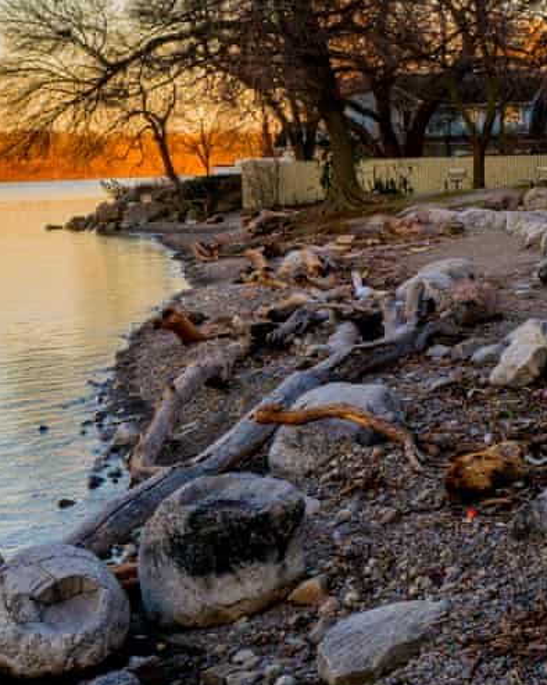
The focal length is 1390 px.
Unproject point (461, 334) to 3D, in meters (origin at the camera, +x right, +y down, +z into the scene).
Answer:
(1.93, -0.09, 14.21)

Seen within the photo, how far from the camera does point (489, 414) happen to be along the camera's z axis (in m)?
10.7

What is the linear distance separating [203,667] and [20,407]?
11807 mm

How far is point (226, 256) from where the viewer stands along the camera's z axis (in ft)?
124

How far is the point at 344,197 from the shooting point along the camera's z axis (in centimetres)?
3870

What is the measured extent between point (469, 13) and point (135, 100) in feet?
30.9

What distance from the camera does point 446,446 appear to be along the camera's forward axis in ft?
32.8

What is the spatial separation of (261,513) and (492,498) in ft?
4.67

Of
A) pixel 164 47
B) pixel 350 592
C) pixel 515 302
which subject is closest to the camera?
pixel 350 592

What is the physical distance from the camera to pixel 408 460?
9.77 meters

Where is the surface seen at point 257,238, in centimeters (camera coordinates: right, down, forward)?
(-42, -282, 3843)

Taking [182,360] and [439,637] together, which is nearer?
[439,637]

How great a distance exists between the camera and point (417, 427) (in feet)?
35.7

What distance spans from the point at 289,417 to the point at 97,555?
6.50 ft

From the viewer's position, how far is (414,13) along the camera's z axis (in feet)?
114

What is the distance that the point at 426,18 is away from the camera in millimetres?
36355

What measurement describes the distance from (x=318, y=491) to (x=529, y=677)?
174 inches

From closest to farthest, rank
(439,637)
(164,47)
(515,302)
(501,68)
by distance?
(439,637) < (515,302) < (164,47) < (501,68)

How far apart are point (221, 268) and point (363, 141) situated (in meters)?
13.0

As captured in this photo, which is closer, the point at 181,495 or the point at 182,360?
the point at 181,495

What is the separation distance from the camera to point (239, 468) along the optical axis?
11.1 metres

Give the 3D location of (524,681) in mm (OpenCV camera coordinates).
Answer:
(1036, 1401, 5627)

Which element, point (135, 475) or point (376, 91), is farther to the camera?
point (376, 91)
